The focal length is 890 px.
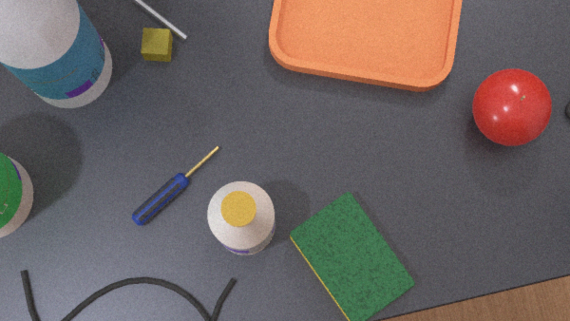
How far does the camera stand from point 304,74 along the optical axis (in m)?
0.938

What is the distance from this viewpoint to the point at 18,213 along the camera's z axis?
0.881 meters

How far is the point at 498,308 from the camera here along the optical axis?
1768 millimetres

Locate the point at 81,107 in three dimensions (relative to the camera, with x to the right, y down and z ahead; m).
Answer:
(-0.211, -0.055, 0.931)

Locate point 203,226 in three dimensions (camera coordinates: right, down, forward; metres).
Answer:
(-0.083, 0.067, 0.911)

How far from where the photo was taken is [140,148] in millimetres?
924

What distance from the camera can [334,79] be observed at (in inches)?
36.91

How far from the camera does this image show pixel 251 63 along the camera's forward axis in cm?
94.0

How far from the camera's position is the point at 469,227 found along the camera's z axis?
0.913 meters

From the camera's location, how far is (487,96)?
874mm

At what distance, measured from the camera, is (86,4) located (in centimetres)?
94.9
